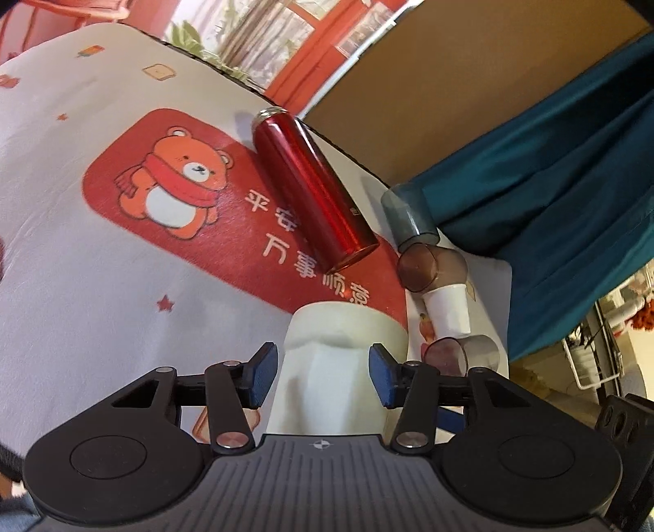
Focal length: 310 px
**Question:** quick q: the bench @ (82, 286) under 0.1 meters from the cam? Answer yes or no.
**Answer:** no

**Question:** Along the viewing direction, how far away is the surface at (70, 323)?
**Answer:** 0.136 meters.

